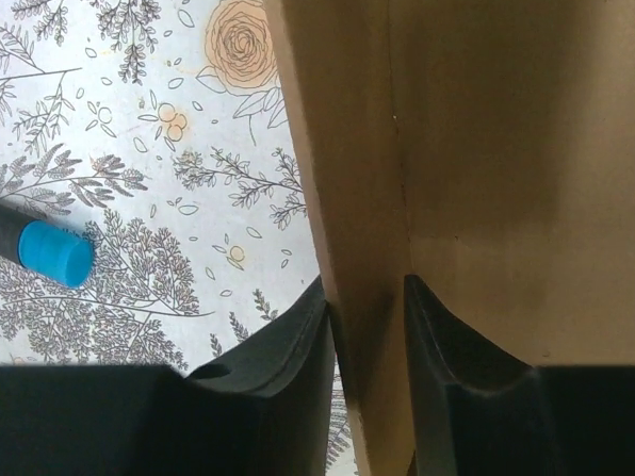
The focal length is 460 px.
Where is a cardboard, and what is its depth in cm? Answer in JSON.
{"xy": [562, 118], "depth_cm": 14.8}
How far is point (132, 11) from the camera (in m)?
0.204
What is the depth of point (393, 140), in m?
0.159
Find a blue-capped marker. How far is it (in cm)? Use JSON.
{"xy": [3, 230], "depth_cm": 23.3}
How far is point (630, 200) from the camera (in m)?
0.150
